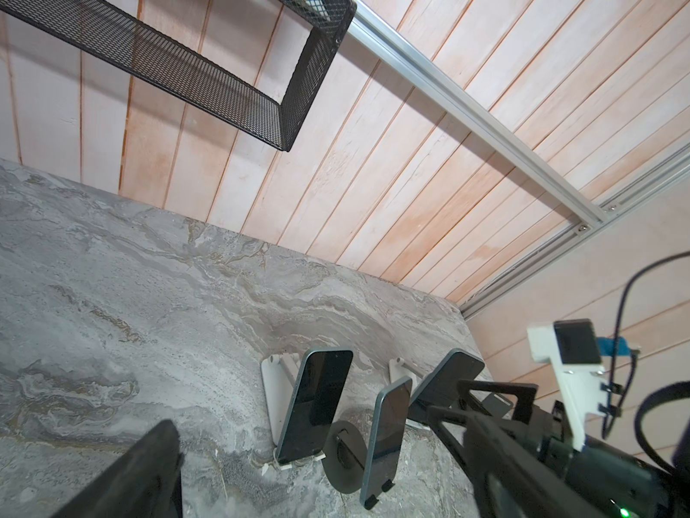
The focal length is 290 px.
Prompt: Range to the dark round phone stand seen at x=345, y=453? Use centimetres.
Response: Roughly 40.8 centimetres.

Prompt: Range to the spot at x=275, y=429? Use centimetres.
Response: Roughly 36.7 centimetres.

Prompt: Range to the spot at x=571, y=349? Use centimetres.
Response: Roughly 24.7 centimetres.

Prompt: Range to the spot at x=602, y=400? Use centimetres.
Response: Roughly 23.8 centimetres.

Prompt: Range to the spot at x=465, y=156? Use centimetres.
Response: Roughly 56.0 centimetres.

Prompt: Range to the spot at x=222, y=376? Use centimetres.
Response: Roughly 37.6 centimetres.

